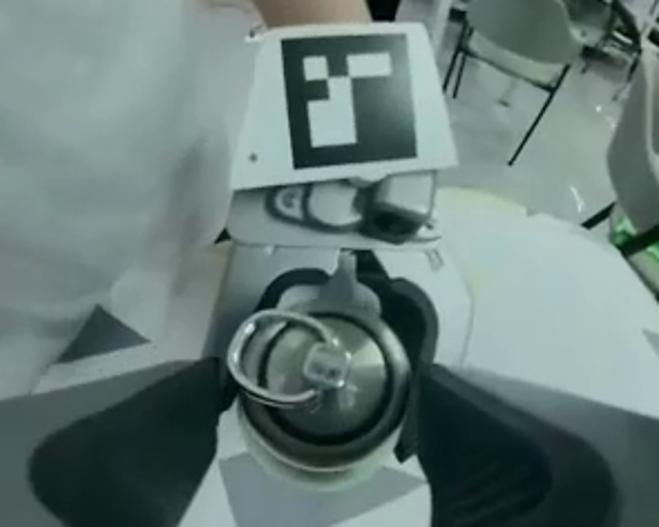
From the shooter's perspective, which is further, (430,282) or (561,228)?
(561,228)

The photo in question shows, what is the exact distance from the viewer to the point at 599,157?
1530 mm

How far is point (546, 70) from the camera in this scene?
1.068 metres

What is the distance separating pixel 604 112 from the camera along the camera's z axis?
1.783 metres

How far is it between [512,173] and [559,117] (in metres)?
0.783

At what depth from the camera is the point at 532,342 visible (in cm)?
25.2

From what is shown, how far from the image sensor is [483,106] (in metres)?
1.644

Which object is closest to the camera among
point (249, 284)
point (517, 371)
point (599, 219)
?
point (249, 284)

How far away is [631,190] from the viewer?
565 mm

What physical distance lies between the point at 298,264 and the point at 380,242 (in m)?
0.035

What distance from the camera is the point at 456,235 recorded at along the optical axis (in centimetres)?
30.7

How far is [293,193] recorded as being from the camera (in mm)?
132

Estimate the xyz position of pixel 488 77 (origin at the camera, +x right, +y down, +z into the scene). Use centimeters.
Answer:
(104.9, -117.4, 182.5)

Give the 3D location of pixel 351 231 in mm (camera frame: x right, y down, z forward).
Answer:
(9, -13, 136)

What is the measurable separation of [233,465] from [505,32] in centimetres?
140.6

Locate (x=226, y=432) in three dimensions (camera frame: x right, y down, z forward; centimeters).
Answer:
(-6.6, 11.2, 20.9)

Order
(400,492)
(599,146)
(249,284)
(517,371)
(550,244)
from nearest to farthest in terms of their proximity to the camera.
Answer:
(249,284)
(400,492)
(517,371)
(550,244)
(599,146)

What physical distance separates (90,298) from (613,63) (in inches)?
155.86

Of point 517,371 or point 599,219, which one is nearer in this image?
point 517,371

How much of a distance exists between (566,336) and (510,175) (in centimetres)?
137.6

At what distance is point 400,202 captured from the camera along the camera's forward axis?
124 mm

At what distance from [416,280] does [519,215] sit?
0.826 ft

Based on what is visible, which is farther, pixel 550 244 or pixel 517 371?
pixel 550 244
